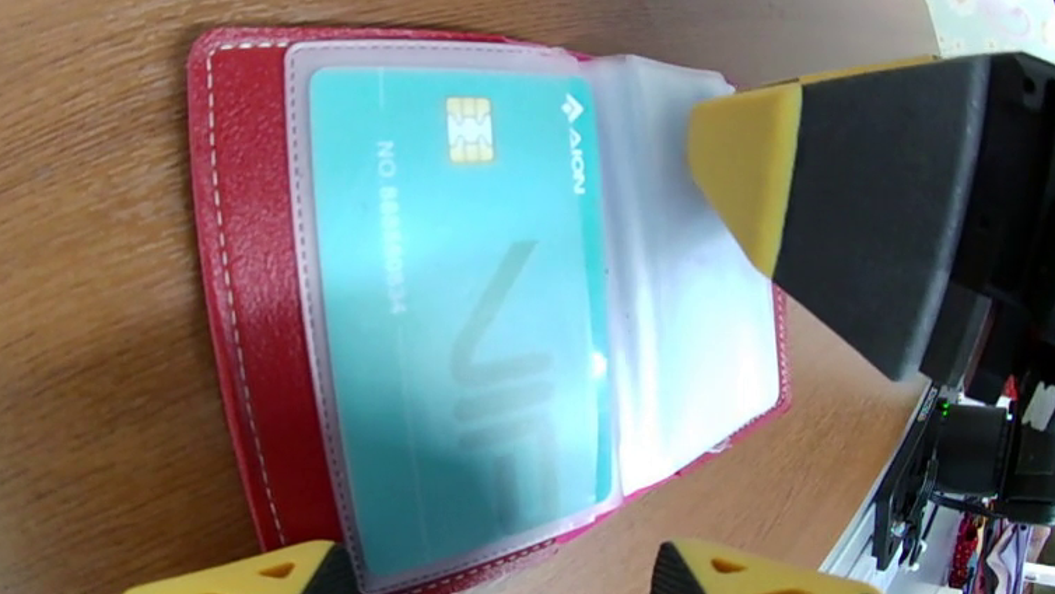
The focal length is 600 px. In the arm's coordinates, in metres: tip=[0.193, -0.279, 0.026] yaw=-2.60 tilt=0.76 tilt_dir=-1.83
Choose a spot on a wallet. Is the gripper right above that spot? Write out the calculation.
Wallet: pixel (242, 292)
Where the gripper would land: (478, 533)
Gap right in the image: about -0.040 m
Gap up in the image: about 0.045 m
Image right, in the arm's axes = (cos(yaw), sin(yaw)) = (cos(-2.60), sin(-2.60)) = (-0.857, -0.516)
Image up, in the arm's axes = (-sin(yaw), cos(yaw)) = (0.516, -0.857)
Move = gap right * image right + gap up * image up = -0.040 * (-0.857, -0.516) + 0.045 * (0.516, -0.857) = (0.057, -0.018) m
New position = tip + move = (0.193, -0.279) + (0.057, -0.018) = (0.250, -0.297) m
Distance to move = sqrt(0.057^2 + (-0.018)^2) = 0.060 m
Lined up (within 0.02 m)? 0.060 >= 0.02, so no
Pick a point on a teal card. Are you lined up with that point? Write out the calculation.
Teal card: pixel (452, 318)
Where the gripper would land: (478, 533)
Gap right in the image: about -0.005 m
Gap up in the image: about 0.040 m
Image right, in the arm's axes = (cos(yaw), sin(yaw)) = (cos(-2.60), sin(-2.60)) = (-0.857, -0.516)
Image up, in the arm's axes = (-sin(yaw), cos(yaw)) = (0.516, -0.857)
Move = gap right * image right + gap up * image up = -0.005 * (-0.857, -0.516) + 0.040 * (0.516, -0.857) = (0.025, -0.032) m
New position = tip + move = (0.193, -0.279) + (0.025, -0.032) = (0.218, -0.311) m
Distance to move = sqrt(0.025^2 + (-0.032)^2) = 0.041 m
Lined up (within 0.02 m)? 0.041 >= 0.02, so no
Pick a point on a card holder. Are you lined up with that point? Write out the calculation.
Card holder: pixel (242, 248)
Where the gripper would land: (478, 533)
Gap right in the image: about -0.040 m
Gap up in the image: about 0.051 m
Image right, in the arm's axes = (cos(yaw), sin(yaw)) = (cos(-2.60), sin(-2.60)) = (-0.857, -0.516)
Image up, in the arm's axes = (-sin(yaw), cos(yaw)) = (0.516, -0.857)
Move = gap right * image right + gap up * image up = -0.040 * (-0.857, -0.516) + 0.051 * (0.516, -0.857) = (0.061, -0.023) m
New position = tip + move = (0.193, -0.279) + (0.061, -0.023) = (0.254, -0.302) m
Distance to move = sqrt(0.061^2 + (-0.023)^2) = 0.065 m
Lined up (within 0.02 m)? 0.065 >= 0.02, so no
